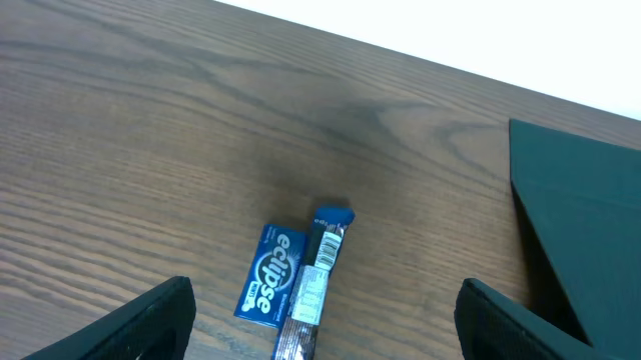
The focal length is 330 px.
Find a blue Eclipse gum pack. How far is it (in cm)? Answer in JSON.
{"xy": [263, 301], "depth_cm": 25.0}
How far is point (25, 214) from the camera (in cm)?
27.3
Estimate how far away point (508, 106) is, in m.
0.382
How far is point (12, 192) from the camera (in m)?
0.279
